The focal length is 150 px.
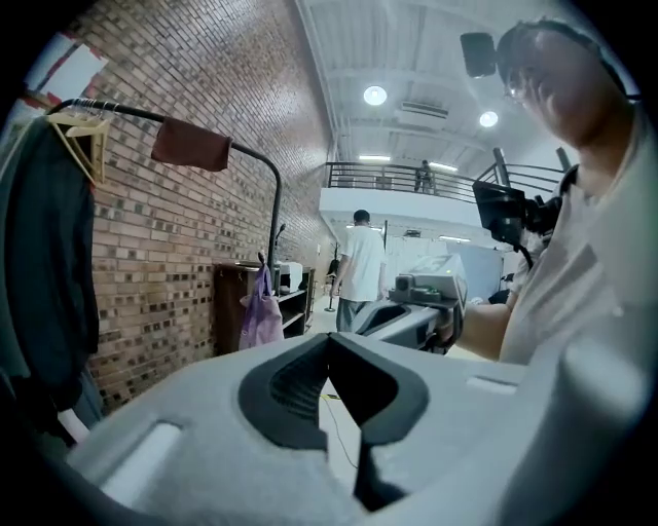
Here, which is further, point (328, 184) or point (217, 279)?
point (328, 184)

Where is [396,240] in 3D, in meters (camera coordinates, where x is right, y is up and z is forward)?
(1.267, 0.372, 2.775)

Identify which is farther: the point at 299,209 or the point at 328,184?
the point at 328,184

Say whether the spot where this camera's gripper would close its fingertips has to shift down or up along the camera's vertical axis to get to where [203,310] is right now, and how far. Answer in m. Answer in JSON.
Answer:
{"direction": "down", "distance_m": 0.348}

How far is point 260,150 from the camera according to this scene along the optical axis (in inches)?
55.67

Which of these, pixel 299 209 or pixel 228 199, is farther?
pixel 299 209

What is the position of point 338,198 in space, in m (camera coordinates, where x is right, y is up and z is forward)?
(0.241, 1.540, 3.696)

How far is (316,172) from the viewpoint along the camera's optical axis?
124.99 inches

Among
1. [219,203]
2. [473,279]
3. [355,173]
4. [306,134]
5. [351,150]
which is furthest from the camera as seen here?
[351,150]

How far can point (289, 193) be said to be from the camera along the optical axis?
2.211 metres

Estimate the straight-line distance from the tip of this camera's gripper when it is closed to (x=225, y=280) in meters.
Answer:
1.272

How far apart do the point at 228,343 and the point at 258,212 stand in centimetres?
136.8

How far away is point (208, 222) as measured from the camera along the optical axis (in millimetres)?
1001

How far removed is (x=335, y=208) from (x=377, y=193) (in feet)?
3.590

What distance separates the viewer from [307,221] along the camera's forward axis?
3099 mm

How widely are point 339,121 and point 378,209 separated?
2.972m

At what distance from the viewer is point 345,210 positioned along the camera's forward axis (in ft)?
11.980

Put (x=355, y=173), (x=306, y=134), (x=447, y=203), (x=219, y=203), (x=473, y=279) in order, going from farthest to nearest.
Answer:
(x=355, y=173)
(x=447, y=203)
(x=473, y=279)
(x=306, y=134)
(x=219, y=203)

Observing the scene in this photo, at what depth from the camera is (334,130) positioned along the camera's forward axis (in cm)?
390.8

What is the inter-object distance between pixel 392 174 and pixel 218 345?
481.1cm

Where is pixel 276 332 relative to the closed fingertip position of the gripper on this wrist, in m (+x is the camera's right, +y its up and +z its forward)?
(-0.206, -0.215, 0.422)

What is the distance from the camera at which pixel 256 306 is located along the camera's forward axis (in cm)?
57.4

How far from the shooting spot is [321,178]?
3.603 m

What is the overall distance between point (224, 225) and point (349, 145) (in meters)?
5.168

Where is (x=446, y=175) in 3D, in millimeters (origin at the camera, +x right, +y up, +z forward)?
(3309, 2410, 3419)

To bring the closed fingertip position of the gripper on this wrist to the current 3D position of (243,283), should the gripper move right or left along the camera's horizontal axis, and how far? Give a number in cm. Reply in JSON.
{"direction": "left", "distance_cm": 62.8}

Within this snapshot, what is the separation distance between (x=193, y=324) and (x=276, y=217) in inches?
42.50
